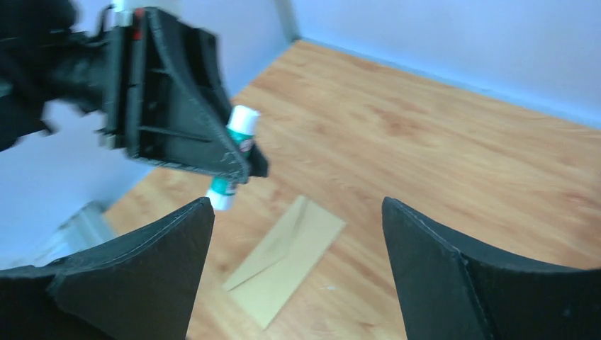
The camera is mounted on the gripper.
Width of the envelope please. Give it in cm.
10.4cm

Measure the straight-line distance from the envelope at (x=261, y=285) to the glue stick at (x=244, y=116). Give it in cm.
39.1cm

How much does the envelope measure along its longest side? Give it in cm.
21.8cm

